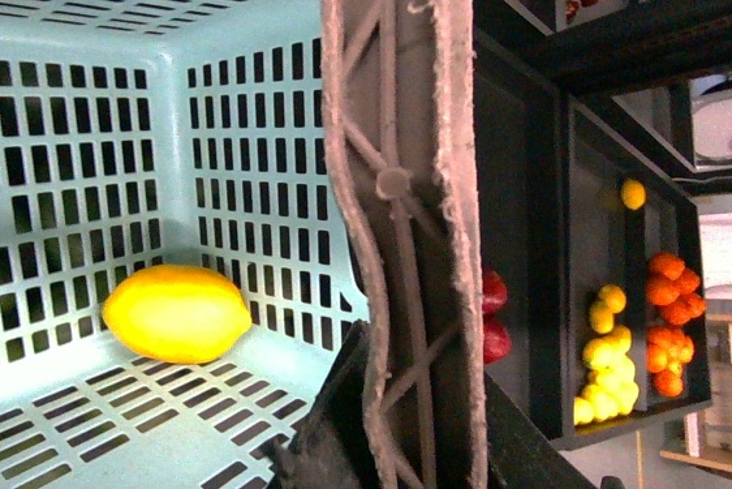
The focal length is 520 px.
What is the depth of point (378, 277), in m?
0.069
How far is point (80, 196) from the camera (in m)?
0.310
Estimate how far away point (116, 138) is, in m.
0.323
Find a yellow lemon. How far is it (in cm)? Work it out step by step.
Location: (179, 314)
Edges: (102, 309), (251, 319)
Size in pixels = sqrt((251 - 102)^2 + (319 - 309)^2) = 149 px
True size: about 9.0 cm
Distance = focal length * true size / size in pixels = 520 * 9.0 / 149 = 31.4 cm
